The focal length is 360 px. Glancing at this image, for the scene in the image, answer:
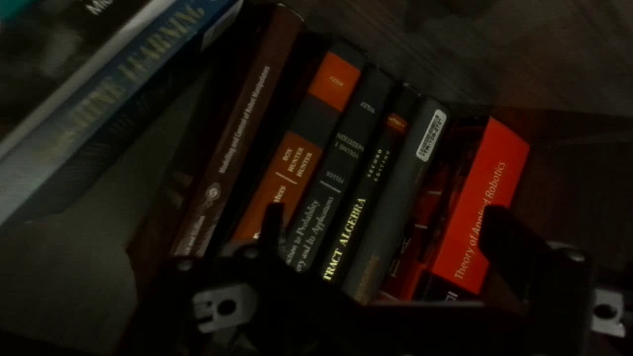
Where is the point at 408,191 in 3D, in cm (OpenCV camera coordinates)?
(7.2, 1.1, 28.6)

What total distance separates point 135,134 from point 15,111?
0.157 metres

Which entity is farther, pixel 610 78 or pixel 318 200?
pixel 318 200

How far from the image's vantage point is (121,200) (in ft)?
1.168

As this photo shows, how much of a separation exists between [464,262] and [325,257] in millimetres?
106

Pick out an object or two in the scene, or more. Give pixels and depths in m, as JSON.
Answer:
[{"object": "plain matte grey book", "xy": [397, 207], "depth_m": 0.283}, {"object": "white barcode label", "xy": [432, 136], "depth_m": 0.293}, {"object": "orange-and-grey book", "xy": [292, 163], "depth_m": 0.251}]

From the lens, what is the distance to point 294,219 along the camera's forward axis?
25.9cm

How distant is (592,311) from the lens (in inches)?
3.37

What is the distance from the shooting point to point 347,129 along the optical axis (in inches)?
10.85

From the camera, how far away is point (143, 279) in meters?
0.252

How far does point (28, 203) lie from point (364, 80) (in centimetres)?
22.9

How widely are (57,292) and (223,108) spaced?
243 mm

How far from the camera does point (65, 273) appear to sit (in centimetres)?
34.0

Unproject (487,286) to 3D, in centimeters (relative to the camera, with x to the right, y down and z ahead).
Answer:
(13.2, 8.3, 28.0)

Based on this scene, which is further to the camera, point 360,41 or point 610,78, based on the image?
point 360,41

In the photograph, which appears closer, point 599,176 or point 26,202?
point 26,202

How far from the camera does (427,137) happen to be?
292 mm

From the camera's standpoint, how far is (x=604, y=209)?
24.1cm
